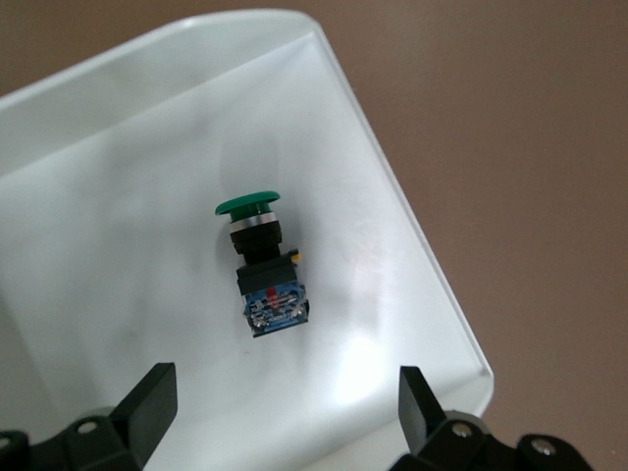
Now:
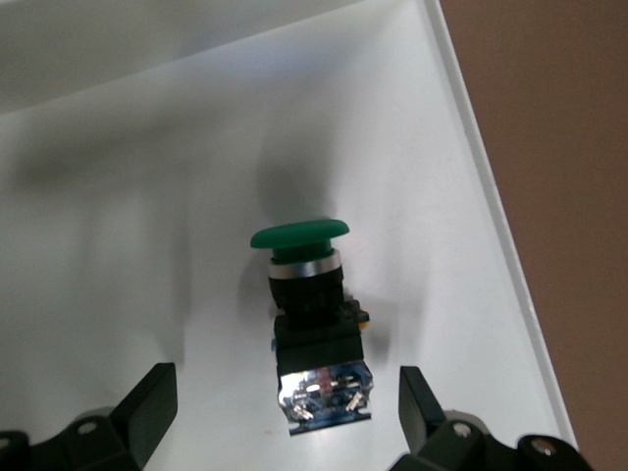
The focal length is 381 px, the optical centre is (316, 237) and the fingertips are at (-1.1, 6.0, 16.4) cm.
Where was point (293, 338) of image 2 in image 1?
[247, 270]
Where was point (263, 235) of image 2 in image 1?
[222, 205]
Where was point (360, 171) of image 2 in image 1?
[290, 160]
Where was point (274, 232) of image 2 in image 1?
[229, 202]
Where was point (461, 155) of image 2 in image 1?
[361, 141]
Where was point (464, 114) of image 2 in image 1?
[357, 113]
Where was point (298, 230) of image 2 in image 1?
[244, 198]
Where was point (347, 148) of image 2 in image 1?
[279, 147]
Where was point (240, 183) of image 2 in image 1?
[208, 178]
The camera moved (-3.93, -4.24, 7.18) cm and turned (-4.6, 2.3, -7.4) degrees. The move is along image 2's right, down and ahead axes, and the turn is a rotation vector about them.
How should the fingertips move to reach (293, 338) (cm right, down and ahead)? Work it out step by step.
Same point in image 1: (247, 270)
Lens distortion: small
Corrected for the turn = (247, 270) rotated by (4.6, -2.3, 7.4) degrees = (230, 229)
Disparity in y = 229 − 338 = -109 px
Pixels from centre = 229 − 237 = -8 px
Depth = (focal length × move down − pixels from centre × move ahead) ÷ disparity = (381 × (-4.24) − (-8) × 7.18) ÷ (-109) = (-1615.44 − (-57.44)) ÷ (-109) = -1558 ÷ (-109) = 14.3 cm
Right of the camera = (x − centre x) × depth ÷ focal length = (293 − 316) × 14.3 ÷ 381 = -0.9 cm
Down from the camera = (y − centre y) × depth ÷ focal length = (338 − 237) × 14.3 ÷ 381 = 3.8 cm
Offset = (right, down, depth) − fingertips = (-0.9, 3.8, 14.3) − (-1.1, 6.0, 16.4) = (0.2, -2.2, -2.1) cm
Would the fingertips close on that exact spot? no
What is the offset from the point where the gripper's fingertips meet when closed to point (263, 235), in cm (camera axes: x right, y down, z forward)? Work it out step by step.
Same point in image 1: (222, 205)
Lens distortion: small
Corrected for the turn = (222, 205) rotated by (4.6, -2.3, 7.4) degrees = (212, 160)
Disparity in y = 160 − 235 = -75 px
Pixels from centre = 160 − 237 = -77 px
Depth = (focal length × move down − pixels from centre × move ahead) ÷ disparity = (381 × (-4.24) − (-77) × 7.18) ÷ (-75) = (-1615.44 − (-552.86)) ÷ (-75) = -1062.58 ÷ (-75) = 14.2 cm
Right of the camera = (x − centre x) × depth ÷ focal length = (263 − 316) × 14.2 ÷ 381 = -2.0 cm
Down from the camera = (y − centre y) × depth ÷ focal length = (235 − 237) × 14.2 ÷ 381 = -0.1 cm
Offset = (right, down, depth) − fingertips = (-2.0, -0.1, 14.2) − (-1.1, 6.0, 16.4) = (-0.9, -6.1, -2.2) cm
Would the fingertips close on that exact spot? no
